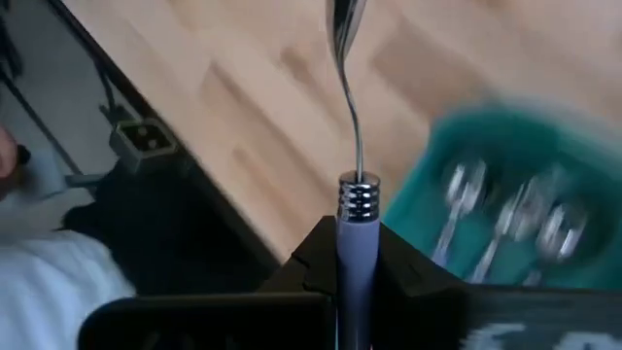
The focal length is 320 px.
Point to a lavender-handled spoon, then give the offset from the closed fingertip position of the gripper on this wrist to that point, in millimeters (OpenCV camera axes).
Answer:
[356, 185], offset (-1, -16, -36)

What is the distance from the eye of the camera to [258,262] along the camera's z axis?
0.32 meters

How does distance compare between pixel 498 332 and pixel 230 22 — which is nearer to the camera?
pixel 498 332

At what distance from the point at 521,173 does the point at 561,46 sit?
79mm

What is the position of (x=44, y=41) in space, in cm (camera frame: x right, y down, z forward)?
(-36.1, -17.8, 41.3)

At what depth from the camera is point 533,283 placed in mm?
212

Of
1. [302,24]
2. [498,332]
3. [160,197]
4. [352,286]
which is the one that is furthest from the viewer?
[160,197]

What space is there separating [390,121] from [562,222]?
130 mm

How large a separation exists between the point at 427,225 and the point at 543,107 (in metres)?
0.11

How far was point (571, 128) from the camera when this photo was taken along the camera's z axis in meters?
0.19

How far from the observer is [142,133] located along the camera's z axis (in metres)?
0.31

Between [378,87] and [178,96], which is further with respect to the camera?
[178,96]

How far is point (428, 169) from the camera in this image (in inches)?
9.01

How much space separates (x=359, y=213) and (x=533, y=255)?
0.643 feet

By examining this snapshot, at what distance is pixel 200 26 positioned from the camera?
0.30 meters

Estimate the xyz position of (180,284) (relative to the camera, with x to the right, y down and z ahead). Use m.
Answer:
(-0.167, 0.133, 0.384)

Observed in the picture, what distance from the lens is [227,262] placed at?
0.34m

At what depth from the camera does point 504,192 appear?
21.0 cm
